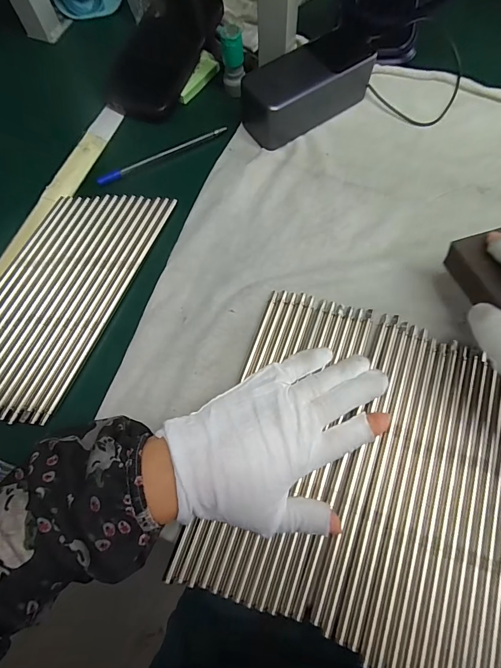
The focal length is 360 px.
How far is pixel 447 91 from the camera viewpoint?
0.387 m

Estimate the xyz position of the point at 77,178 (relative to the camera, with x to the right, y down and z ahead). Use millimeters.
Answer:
(-177, -159, 368)

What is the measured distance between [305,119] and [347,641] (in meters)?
0.436

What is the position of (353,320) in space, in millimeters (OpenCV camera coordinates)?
(86, -11, 300)

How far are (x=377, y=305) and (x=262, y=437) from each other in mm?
151

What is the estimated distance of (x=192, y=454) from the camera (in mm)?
226

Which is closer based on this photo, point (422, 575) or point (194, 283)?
point (422, 575)

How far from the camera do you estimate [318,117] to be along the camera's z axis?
37.5 centimetres

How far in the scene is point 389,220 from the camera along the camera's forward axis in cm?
33.6

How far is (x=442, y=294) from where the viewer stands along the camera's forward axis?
12.25 inches

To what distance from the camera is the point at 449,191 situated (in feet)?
1.127

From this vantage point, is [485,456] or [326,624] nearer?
[326,624]

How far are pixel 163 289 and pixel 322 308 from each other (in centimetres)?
13.9

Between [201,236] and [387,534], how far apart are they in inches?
10.97

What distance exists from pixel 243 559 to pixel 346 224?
11.28 inches

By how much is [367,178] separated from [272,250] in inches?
4.87

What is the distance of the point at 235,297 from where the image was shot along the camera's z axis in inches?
12.29

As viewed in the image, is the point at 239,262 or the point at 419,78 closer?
the point at 239,262

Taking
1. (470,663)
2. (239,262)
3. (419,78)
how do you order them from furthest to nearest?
(419,78) > (239,262) > (470,663)

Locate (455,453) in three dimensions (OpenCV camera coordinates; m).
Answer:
(0.150, 0.087, 0.263)

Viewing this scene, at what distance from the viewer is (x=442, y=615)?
229 millimetres

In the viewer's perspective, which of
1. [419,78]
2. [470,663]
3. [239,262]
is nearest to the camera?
[470,663]

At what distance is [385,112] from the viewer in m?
0.381
